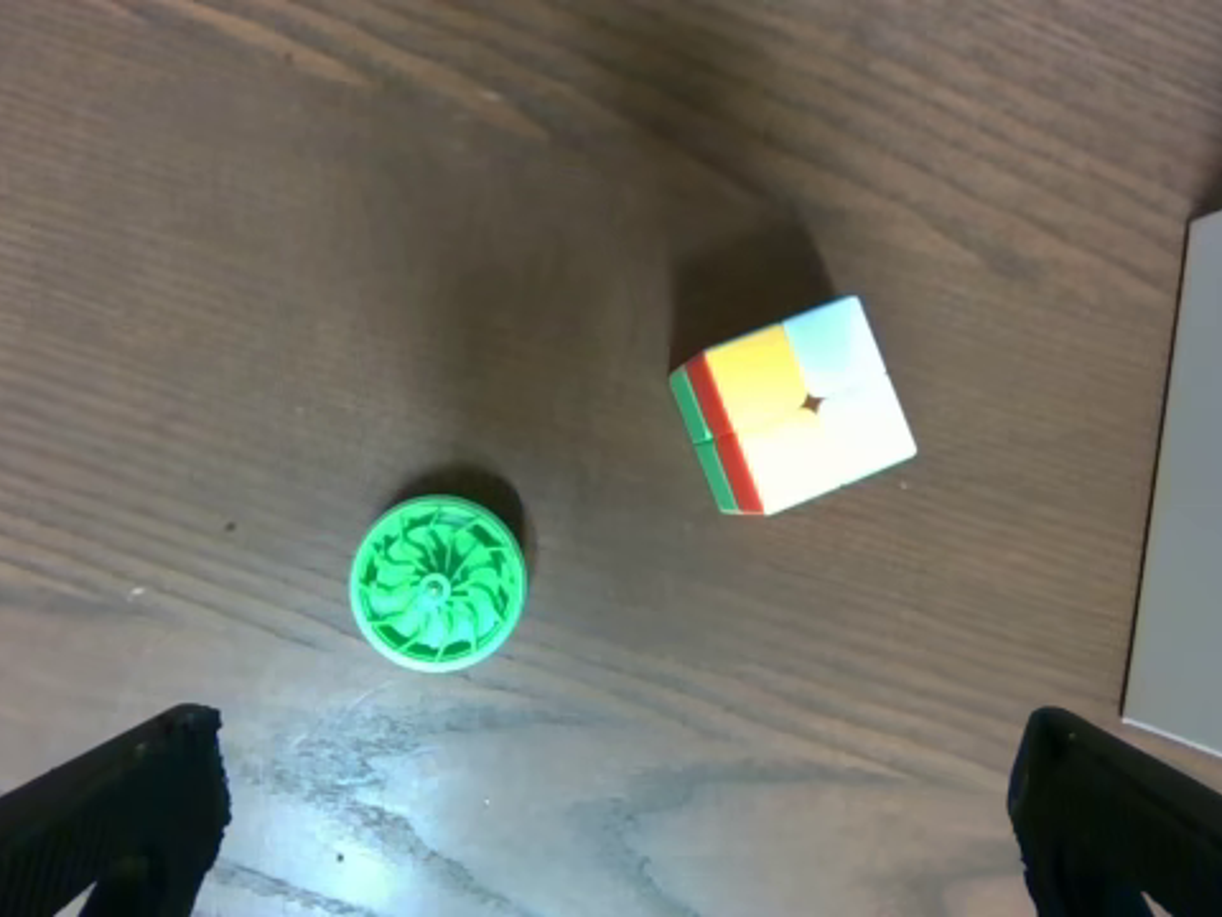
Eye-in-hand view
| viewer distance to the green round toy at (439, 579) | 24.0 centimetres |
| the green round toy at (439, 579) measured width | 5.2 centimetres |
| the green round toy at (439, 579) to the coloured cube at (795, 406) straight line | 11.3 centimetres |
